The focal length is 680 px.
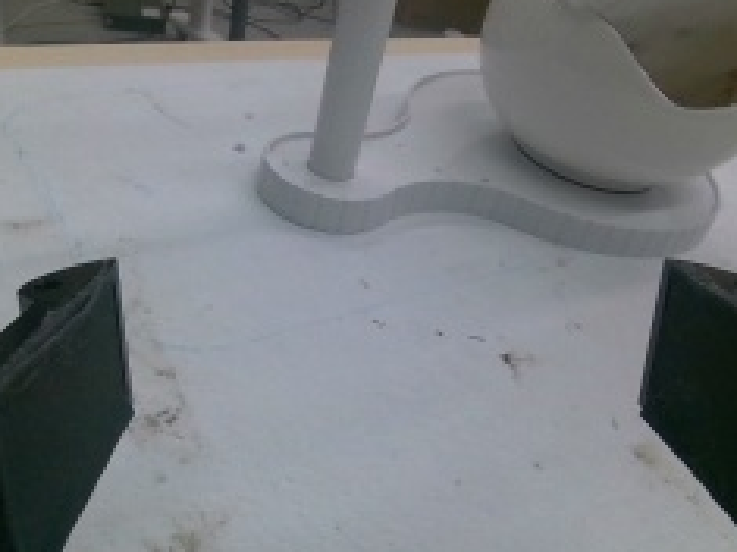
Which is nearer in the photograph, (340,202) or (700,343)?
(700,343)

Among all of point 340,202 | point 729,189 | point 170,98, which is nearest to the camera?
point 340,202

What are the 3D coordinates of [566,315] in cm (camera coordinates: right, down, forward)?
(7.7, 1.5, 27.1)

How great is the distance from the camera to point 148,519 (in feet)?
0.53

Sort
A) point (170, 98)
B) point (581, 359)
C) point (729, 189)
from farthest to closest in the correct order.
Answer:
point (729, 189) > point (170, 98) > point (581, 359)

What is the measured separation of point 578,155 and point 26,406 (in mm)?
279

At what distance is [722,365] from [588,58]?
0.22 metres

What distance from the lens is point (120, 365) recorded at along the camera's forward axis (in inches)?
3.76

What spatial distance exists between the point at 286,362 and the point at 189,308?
0.04 meters

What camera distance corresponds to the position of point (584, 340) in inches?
10.25

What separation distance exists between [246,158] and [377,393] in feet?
0.47

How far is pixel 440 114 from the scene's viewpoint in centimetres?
36.4

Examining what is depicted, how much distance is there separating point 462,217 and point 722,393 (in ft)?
0.74

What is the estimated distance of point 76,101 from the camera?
314mm

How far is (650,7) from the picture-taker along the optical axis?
0.887ft

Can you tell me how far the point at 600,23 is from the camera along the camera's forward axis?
0.27 metres

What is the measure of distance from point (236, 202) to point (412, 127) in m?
0.11

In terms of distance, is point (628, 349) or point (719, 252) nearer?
point (628, 349)

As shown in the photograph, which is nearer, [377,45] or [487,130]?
[377,45]

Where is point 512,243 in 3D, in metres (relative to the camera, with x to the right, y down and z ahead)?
(0.063, -0.014, 0.304)

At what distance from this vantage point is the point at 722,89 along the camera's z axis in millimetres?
323

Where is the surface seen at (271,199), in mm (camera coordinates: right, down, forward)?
(-40, -32, 280)

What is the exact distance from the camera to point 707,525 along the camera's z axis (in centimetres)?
20.3
